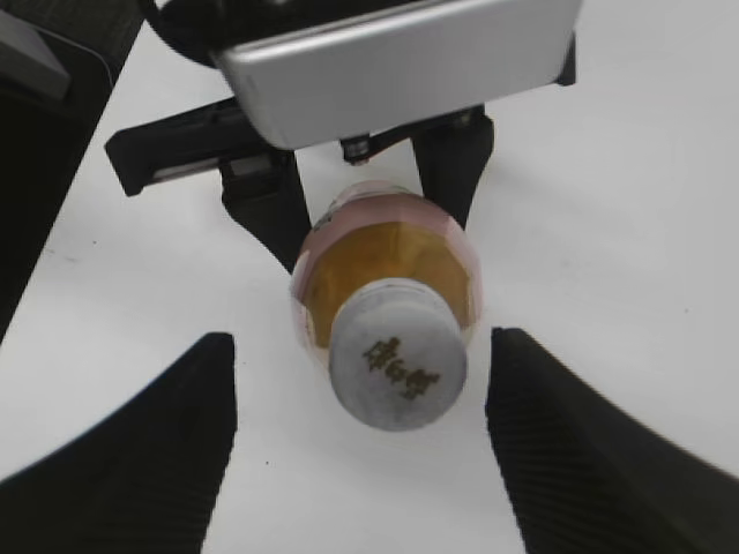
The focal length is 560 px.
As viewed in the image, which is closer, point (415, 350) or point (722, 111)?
point (415, 350)

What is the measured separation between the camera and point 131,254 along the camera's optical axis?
1.036ft

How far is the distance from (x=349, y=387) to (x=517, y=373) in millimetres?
36

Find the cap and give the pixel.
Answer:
(398, 358)

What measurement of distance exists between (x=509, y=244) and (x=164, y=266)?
20.8 cm

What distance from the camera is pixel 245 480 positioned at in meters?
0.32

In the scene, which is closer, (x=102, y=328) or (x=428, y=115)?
(x=428, y=115)

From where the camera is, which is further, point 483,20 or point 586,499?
point 483,20

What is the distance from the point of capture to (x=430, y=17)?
106mm

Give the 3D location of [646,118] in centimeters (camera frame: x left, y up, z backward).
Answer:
(-18.3, 9.2, -38.1)

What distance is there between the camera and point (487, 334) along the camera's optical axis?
35.1cm

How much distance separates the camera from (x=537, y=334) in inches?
14.04

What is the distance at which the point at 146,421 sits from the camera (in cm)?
8.4

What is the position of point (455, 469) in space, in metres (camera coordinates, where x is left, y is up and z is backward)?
(-0.050, -0.128, -0.341)

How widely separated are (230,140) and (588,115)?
0.27 metres

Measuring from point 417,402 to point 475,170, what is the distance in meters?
0.11

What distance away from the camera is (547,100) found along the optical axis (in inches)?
14.56

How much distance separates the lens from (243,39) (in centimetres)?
10.6
